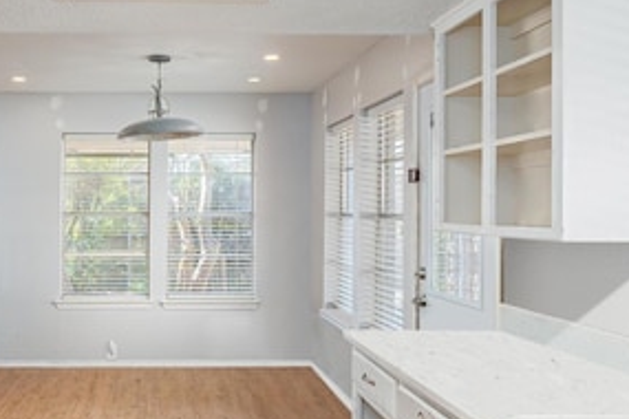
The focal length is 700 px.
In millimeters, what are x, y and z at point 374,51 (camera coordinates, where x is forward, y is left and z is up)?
(4826, -350, 1024)

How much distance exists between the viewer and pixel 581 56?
2.37 m

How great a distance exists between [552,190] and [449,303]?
1.41m

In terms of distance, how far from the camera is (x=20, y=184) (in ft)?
19.5

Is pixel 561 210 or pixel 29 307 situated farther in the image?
pixel 29 307

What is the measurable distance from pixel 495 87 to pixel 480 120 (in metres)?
0.39

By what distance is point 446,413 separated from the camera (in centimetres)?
199

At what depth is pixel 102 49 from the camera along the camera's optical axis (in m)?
4.46

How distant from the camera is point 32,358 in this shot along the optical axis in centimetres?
590

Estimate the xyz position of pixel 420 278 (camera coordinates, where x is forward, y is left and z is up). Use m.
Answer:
(4.05, -0.55, -0.39)

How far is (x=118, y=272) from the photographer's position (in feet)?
20.3

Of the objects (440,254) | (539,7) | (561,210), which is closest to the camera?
(561,210)

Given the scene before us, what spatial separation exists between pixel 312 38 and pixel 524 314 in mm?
2182

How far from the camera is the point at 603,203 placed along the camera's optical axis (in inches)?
93.2

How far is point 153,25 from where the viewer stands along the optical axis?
3242mm

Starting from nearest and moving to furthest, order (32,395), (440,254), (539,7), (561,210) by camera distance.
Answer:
(561,210), (539,7), (440,254), (32,395)

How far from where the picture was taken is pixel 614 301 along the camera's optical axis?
2551mm

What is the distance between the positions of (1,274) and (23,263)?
0.23 metres

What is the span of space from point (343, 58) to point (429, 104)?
128 centimetres

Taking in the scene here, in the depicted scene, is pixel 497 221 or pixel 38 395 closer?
pixel 497 221

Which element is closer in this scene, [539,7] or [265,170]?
[539,7]

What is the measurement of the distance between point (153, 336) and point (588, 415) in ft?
15.9

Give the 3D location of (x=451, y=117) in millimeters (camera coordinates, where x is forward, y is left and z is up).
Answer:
(3203, -552, 383)
